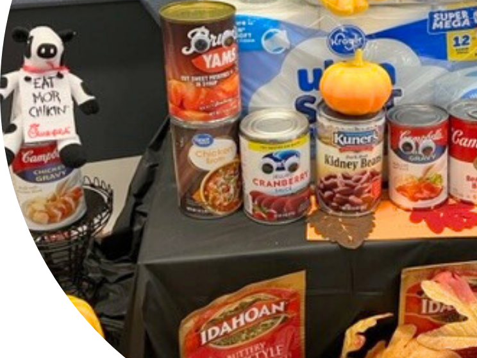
Not the pixel distance, the real one: how far is the kroger toilet paper package @ x=386, y=38 from the wire basket @ x=76, y=240?
A: 0.069 metres
B: 0.130 metres
C: 0.463 metres
D: 0.245 metres
C

Not the pixel distance, the real one: how far is the surface at x=196, y=29 from the surface at x=286, y=78?
A: 0.035 metres
B: 0.071 metres
C: 0.017 metres
D: 0.142 metres
D

Not the pixel distance, the real one: how far is the surface at x=354, y=251 from the surface at x=200, y=33?
A: 0.287 metres
B: 0.453 metres
A

How much distance separates the camera from the wire basket @ x=76, y=240?
A: 0.162 metres
B: 1.328 metres
C: 0.658 metres
D: 0.326 metres
B

Give me the depth of the kroger toilet paper package.
A: 1.218 metres
B: 7.699 metres
C: 2.252 metres
D: 4.164 metres
A

From this vantage point, how far off is the surface at x=286, y=78?
A: 1.226 metres
B: 2.593 metres
A

Is the surface at x=200, y=33 nearer than 2.3 metres to the camera or not?
A: No
B: Yes
B

What distance is the surface at x=196, y=29 from the camera at?
A: 2.157 metres
B: 1.129 metres
B

